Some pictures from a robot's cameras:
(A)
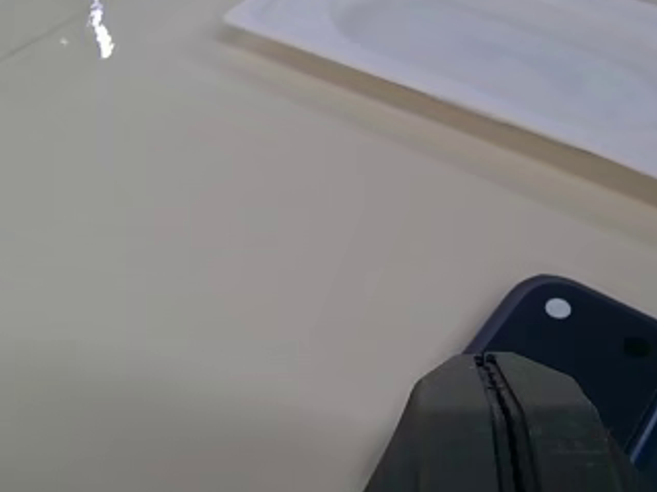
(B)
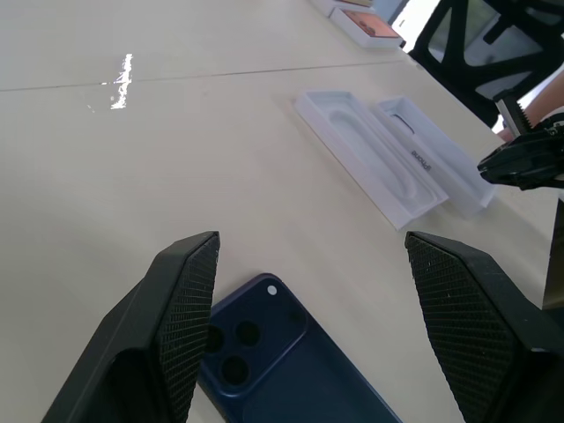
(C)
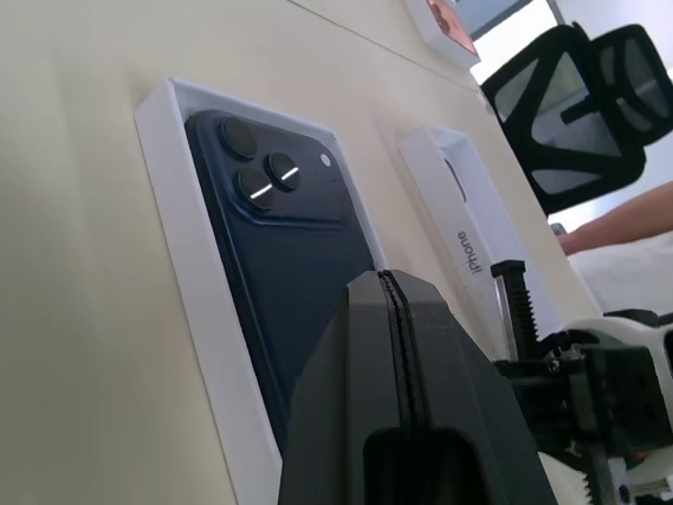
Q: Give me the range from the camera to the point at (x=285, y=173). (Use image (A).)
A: 9.2 inches.
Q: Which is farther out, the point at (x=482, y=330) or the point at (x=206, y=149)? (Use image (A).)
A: It would be the point at (x=206, y=149).
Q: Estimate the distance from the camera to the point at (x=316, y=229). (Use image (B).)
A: 10.7 inches from the camera.
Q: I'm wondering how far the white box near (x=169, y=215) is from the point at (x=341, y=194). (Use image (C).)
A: Around 3.1 inches, point to point.
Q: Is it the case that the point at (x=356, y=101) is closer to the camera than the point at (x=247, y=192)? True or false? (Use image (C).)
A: False
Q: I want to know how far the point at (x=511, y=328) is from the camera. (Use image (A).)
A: Depth: 7.4 inches.
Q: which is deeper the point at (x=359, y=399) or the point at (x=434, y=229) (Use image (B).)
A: The point at (x=434, y=229) is the farther one.
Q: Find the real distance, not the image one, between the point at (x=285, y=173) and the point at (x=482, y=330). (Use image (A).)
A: Best guess: 3.0 inches.
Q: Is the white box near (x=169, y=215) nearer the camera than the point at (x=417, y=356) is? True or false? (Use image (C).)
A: False
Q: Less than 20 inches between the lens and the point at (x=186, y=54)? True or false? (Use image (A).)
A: True
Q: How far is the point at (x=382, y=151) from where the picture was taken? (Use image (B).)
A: 15.4 inches.
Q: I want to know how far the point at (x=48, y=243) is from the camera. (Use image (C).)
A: It's roughly 4.6 inches from the lens.
